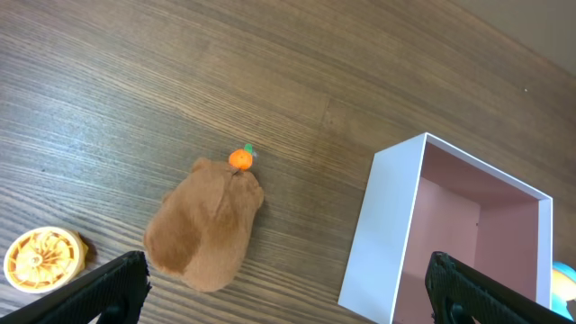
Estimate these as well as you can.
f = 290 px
**Test: the brown plush width greater than 6.1 in? (Y/N)**
N

**Give me the depth of the brown plush. Report lengths in inches. Number only.**
8.6

